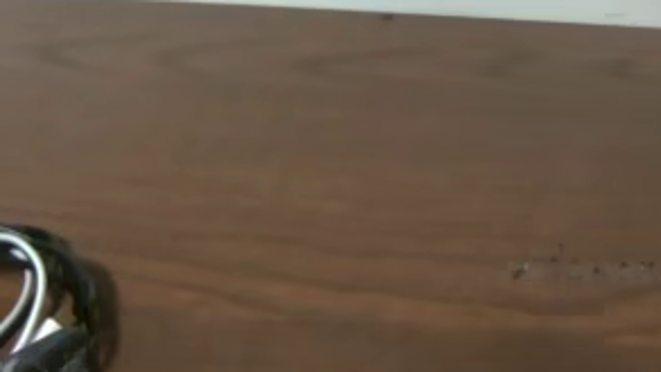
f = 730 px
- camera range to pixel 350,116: 478 millimeters
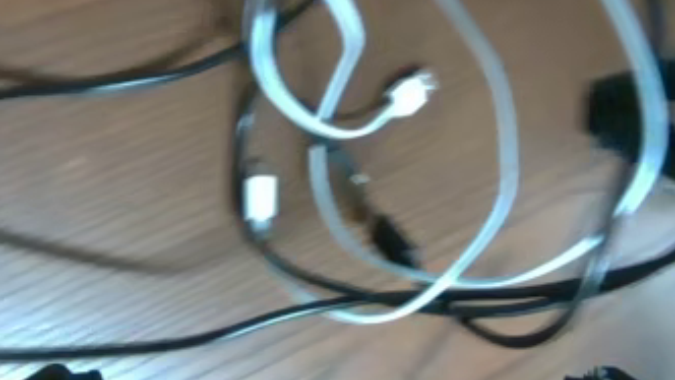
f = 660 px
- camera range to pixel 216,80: 264 millimeters
